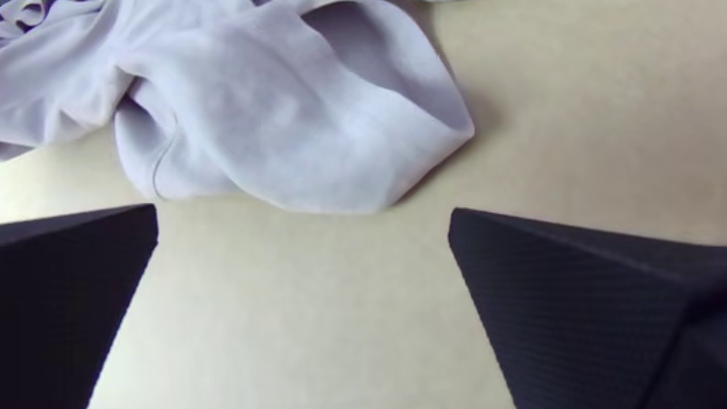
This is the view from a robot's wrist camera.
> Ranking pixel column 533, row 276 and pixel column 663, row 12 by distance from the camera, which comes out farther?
Farther: pixel column 663, row 12
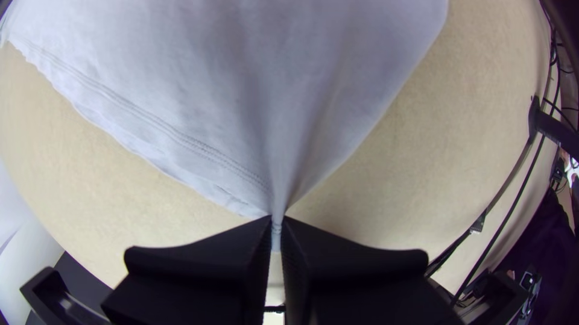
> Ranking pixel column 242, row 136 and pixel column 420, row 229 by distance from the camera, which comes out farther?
Farther: pixel column 420, row 229
